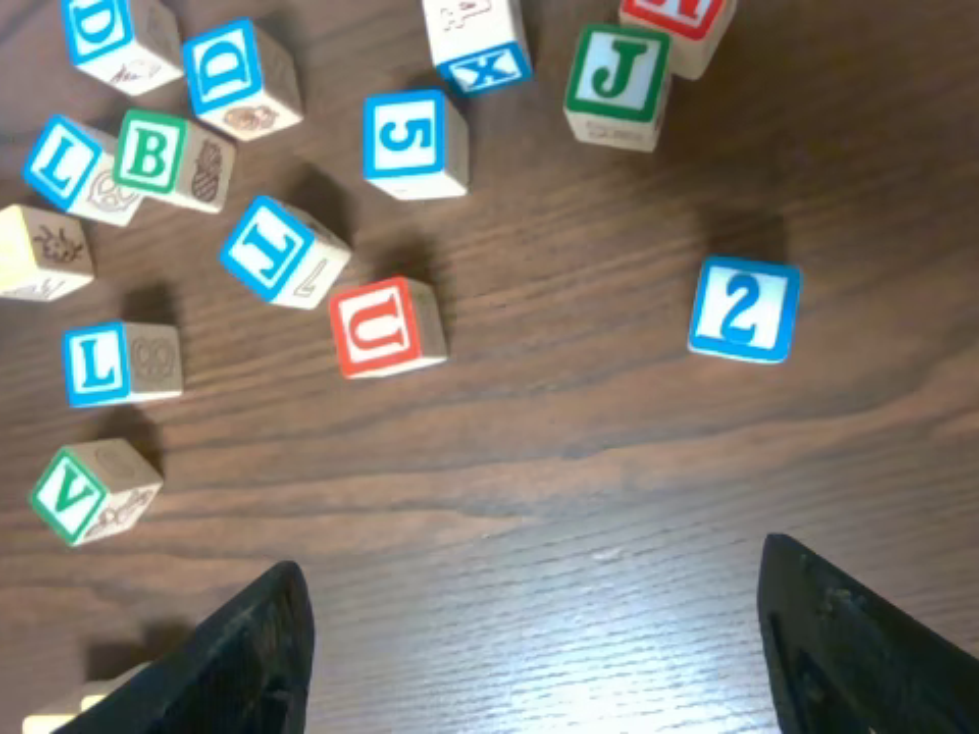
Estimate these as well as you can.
Q: A box must be placed so both the plain-looking yellow block at (29, 255) and the red-lettered cube at (388, 333) are to its left in the image. Which one should it sit just beside, the plain-looking yellow block at (29, 255) or the red-lettered cube at (388, 333)?
A: the red-lettered cube
Q: Which side of the frame, left or right, would you cut away to lose the plain-looking yellow block at (29, 255) while keeping the red-lettered cube at (388, 333)?
A: left
